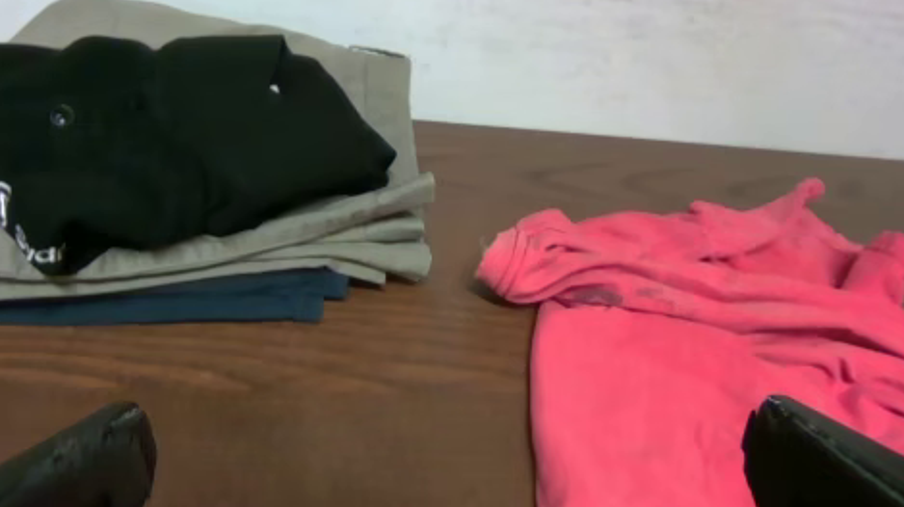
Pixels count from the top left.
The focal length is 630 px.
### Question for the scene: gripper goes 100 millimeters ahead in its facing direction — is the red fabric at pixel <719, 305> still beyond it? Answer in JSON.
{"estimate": true}

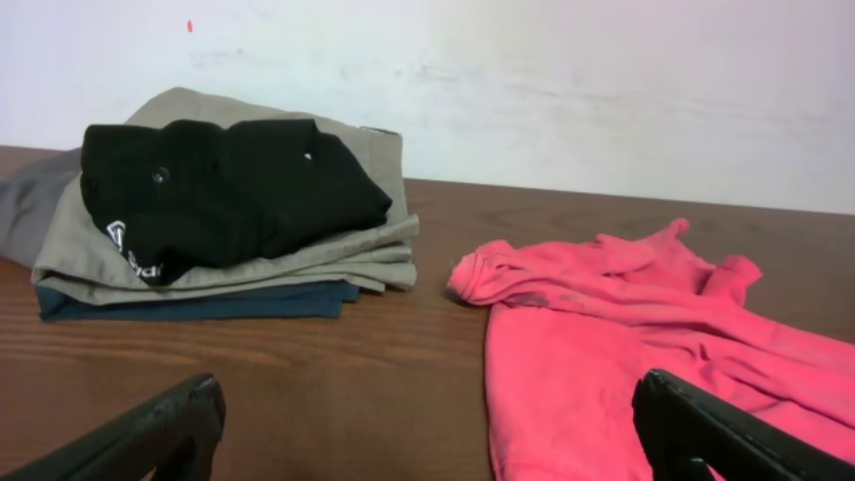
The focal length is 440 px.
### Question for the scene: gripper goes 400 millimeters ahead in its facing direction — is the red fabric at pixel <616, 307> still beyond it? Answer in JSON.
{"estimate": false}

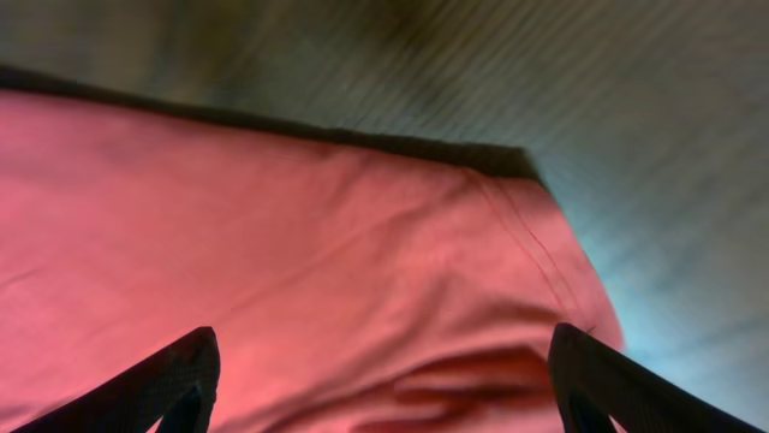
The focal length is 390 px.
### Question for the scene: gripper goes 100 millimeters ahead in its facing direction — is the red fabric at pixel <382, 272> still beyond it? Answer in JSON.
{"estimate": false}

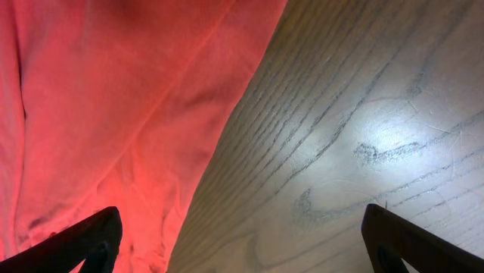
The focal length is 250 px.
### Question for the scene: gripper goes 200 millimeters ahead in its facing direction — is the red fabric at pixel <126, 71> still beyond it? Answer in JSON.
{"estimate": false}

